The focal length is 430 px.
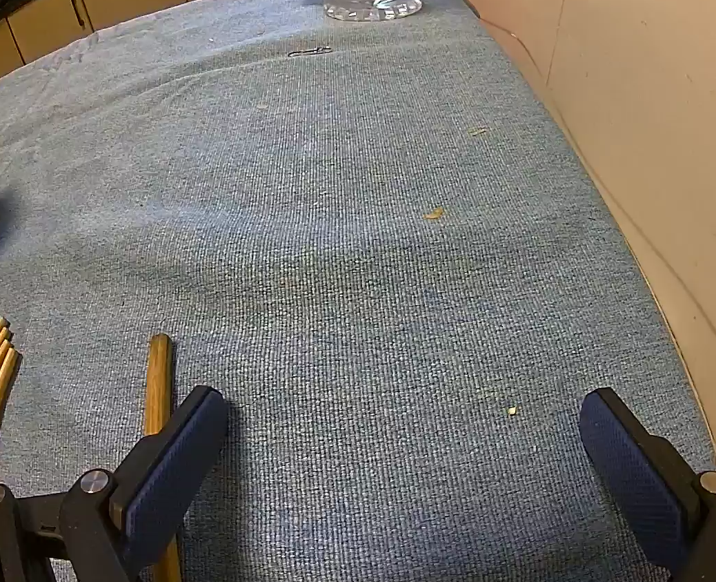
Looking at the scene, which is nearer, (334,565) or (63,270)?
(334,565)

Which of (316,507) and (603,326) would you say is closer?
(316,507)

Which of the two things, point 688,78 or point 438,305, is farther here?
point 688,78

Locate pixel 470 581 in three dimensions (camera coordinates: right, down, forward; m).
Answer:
(0.030, 0.085, 0.099)

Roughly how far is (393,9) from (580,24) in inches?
7.02

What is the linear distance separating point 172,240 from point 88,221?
6.4cm

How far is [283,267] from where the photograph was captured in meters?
0.17

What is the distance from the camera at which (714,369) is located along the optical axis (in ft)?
0.66

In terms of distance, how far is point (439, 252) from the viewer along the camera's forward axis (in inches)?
6.43

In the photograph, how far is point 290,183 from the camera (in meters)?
0.19

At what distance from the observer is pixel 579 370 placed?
5.16 inches

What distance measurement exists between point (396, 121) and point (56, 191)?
214 mm

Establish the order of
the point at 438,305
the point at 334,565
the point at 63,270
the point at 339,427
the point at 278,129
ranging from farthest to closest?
1. the point at 278,129
2. the point at 63,270
3. the point at 438,305
4. the point at 339,427
5. the point at 334,565

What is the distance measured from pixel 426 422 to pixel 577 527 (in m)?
0.06

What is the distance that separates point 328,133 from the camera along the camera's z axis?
0.21 m

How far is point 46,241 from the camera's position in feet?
0.62

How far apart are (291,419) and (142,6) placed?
4.815ft

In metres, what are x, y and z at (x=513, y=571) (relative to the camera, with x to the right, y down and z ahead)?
(0.043, 0.084, 0.099)

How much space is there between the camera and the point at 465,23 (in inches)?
11.34

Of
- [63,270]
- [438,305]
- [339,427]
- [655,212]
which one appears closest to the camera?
[339,427]

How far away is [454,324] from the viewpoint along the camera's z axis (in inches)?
5.75

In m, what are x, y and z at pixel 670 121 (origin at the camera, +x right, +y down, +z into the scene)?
(0.211, -0.114, 0.213)

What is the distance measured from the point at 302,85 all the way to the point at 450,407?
0.687 feet
